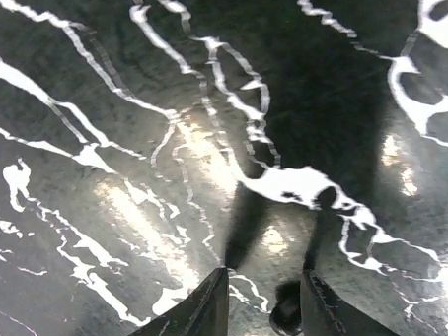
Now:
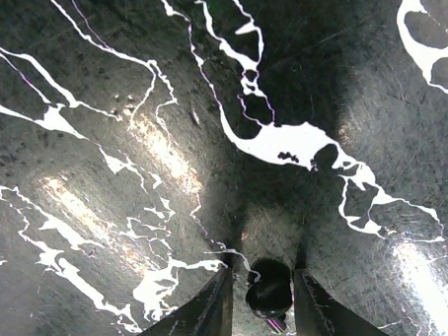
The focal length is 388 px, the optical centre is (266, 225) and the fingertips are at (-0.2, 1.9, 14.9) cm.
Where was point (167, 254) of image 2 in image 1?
[182, 276]
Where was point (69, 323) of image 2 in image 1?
[97, 330]
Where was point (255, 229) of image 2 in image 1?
[261, 258]
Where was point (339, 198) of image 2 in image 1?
[340, 235]
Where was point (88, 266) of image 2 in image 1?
[114, 281]
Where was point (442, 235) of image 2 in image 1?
[442, 275]
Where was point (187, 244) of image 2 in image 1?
[201, 268]
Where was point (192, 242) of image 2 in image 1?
[205, 267]
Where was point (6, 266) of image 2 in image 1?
[46, 276]
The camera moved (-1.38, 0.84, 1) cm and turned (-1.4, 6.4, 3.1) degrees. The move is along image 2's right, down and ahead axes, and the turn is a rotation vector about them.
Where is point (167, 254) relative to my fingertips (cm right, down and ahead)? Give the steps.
Match in image 1: (182, 276)
Lens distortion: small
With the camera's turn undone = (182, 276) rotated by (1.4, -6.4, -3.1) degrees = (138, 274)
Parallax in x = 138 - 167 = -29 px
Pixels from centre = 138 - 266 = -128 px
Depth = (focal length * move right - pixels from centre * move ahead) / parallax = (388 * (-1.38) - (-128) * 1) / (-29) = (-535.44 - (-128)) / (-29) = -407.44 / (-29) = 14.0 cm
Right of the camera = (x - centre x) * depth / focal length = (167 - 266) * 14.0 / 388 = -3.6 cm
Down from the camera = (y - centre y) * depth / focal length = (254 - 225) * 14.0 / 388 = 1.0 cm
Offset = (right, down, depth) - fingertips = (-3.6, 1.0, 14.0) - (-0.2, 1.9, 14.9) = (-3.4, -0.9, -0.9) cm
Between the fingers? maybe
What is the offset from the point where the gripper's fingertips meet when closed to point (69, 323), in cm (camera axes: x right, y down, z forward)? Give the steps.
Match in image 1: (97, 330)
Lens distortion: small
With the camera's turn undone = (97, 330) rotated by (1.4, -6.4, -3.1) degrees = (50, 336)
Parallax in x = 50 - 69 = -19 px
Pixels from centre = 50 - 266 = -216 px
Depth = (focal length * move right - pixels from centre * move ahead) / parallax = (388 * (-1.38) - (-216) * 1) / (-19) = (-535.44 - (-216)) / (-19) = -319.44 / (-19) = 16.8 cm
Right of the camera = (x - centre x) * depth / focal length = (69 - 266) * 16.8 / 388 = -8.5 cm
Down from the camera = (y - centre y) * depth / focal length = (323 - 225) * 16.8 / 388 = 4.2 cm
Offset = (right, down, depth) - fingertips = (-8.5, 4.2, 16.8) - (-0.2, 1.9, 14.9) = (-8.3, 2.3, 1.9) cm
Between the fingers? no
